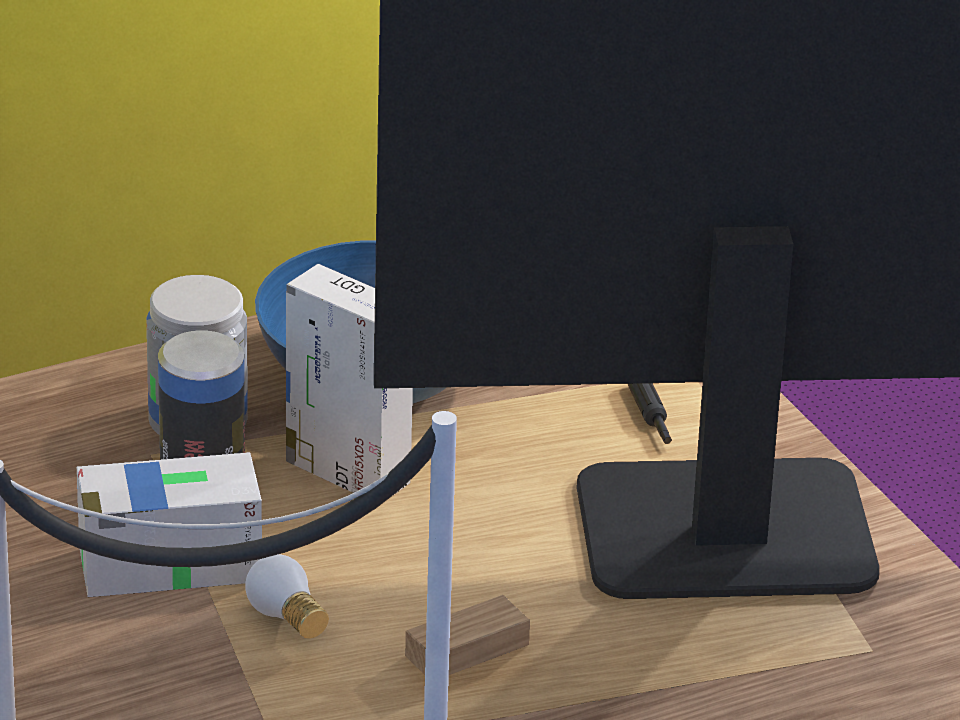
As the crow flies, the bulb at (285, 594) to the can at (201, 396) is nineteen centimetres.
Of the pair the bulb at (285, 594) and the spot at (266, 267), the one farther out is the spot at (266, 267).
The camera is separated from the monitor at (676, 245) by two hundred eighty centimetres.
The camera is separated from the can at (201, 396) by two hundred ninety centimetres.
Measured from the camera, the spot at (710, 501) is two hundred ninety centimetres away.
